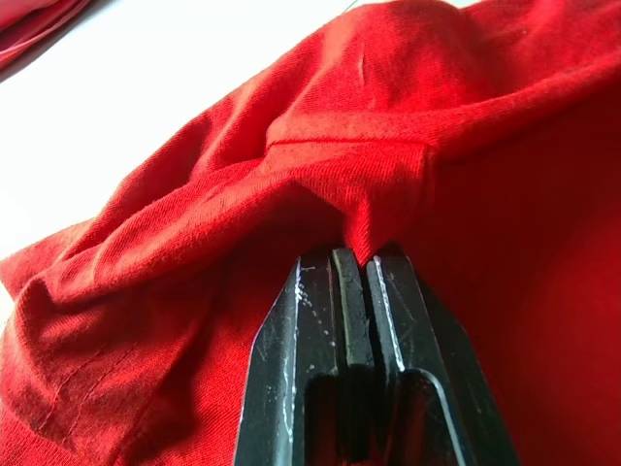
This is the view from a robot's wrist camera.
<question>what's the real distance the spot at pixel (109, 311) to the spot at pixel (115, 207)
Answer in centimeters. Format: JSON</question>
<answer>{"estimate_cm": 2.8}</answer>
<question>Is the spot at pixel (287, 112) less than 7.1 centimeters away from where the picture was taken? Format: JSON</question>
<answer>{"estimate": false}</answer>
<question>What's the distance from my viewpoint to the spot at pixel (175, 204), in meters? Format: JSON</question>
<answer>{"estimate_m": 0.094}</answer>
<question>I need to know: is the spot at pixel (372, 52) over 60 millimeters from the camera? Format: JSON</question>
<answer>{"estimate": true}</answer>
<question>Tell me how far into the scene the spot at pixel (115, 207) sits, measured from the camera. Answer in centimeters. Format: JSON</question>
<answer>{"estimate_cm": 10.2}</answer>
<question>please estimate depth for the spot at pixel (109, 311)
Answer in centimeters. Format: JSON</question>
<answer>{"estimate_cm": 9.1}</answer>
